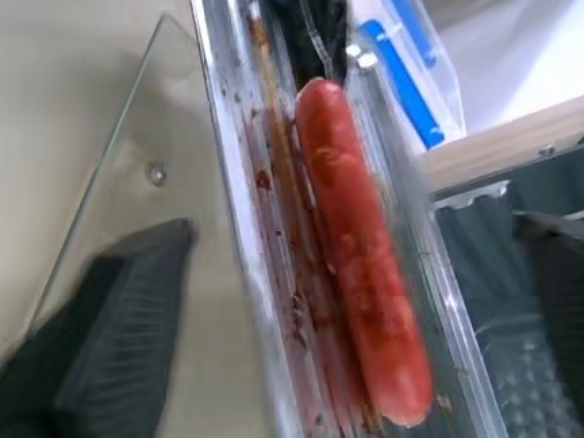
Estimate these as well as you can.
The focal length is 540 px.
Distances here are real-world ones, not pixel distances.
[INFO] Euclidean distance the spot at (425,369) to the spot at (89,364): 10.0 cm.
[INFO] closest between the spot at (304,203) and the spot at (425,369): The spot at (425,369).
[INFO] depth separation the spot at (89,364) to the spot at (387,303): 7.7 cm.
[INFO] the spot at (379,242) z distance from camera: 15.2 cm.
